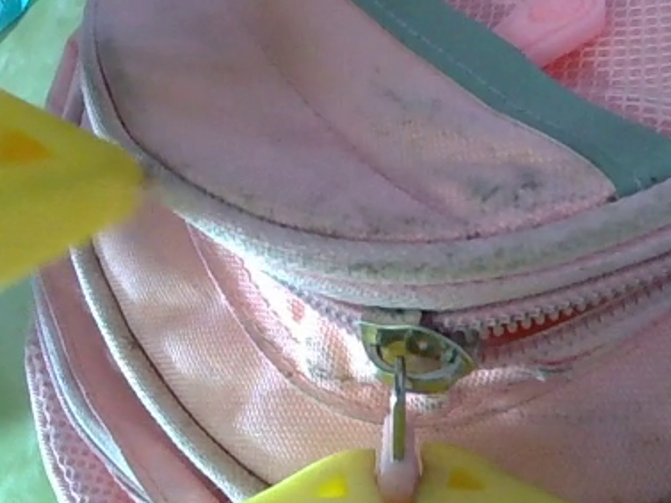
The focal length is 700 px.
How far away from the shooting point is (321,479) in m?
0.083

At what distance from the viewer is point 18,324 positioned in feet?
1.141

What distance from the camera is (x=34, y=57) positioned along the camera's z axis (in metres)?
0.438

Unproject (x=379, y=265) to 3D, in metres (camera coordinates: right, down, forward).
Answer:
(0.006, 0.002, 0.087)

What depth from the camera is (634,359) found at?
9.9cm

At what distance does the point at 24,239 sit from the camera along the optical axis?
8.5cm

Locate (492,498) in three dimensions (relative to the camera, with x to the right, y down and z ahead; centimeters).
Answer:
(1.7, 2.7, 7.6)

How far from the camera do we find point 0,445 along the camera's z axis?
322 millimetres

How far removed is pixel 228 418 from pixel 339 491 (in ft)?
0.193

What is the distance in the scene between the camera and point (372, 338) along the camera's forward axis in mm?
97

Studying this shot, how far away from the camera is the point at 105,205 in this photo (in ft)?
0.294

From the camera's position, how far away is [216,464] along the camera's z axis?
137 mm

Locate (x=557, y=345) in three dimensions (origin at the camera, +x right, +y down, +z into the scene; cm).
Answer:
(3.1, 1.3, 9.6)
